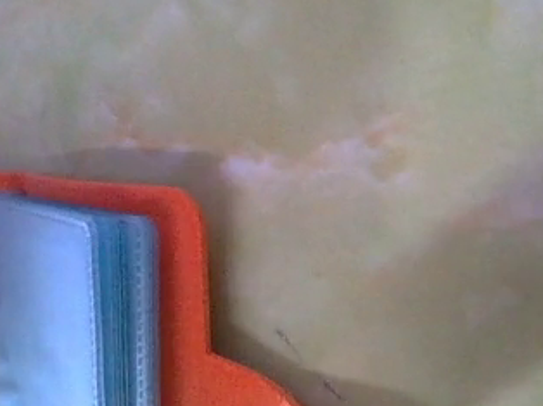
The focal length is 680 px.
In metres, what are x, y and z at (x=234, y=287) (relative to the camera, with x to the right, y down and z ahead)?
(-0.007, 0.016, 0.129)

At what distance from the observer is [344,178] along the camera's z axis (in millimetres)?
111

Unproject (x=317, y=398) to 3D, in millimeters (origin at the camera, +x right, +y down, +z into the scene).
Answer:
(8, 34, 116)

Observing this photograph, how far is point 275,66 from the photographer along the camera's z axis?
120 mm

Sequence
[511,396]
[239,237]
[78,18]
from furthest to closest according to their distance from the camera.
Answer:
[78,18], [239,237], [511,396]

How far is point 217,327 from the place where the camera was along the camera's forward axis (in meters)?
0.133

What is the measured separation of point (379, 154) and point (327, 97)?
0.046 feet

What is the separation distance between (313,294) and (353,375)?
1.5cm

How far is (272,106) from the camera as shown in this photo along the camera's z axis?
0.121m

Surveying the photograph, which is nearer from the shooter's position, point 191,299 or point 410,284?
point 410,284

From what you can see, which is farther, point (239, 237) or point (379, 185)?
point (239, 237)

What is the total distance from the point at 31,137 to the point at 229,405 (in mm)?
91

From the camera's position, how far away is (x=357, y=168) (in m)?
0.109

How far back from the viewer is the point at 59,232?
13.3 centimetres

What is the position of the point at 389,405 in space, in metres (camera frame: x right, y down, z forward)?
(0.019, 0.033, 0.106)

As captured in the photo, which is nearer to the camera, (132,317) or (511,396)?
(511,396)

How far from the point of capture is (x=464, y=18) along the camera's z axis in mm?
95

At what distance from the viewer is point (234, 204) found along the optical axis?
128mm

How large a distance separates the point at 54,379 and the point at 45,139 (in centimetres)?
6.1

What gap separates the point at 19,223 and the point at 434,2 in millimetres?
96

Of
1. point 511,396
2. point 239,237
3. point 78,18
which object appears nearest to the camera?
point 511,396

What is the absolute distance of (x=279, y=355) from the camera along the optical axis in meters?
0.122

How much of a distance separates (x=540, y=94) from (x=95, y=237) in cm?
8.0
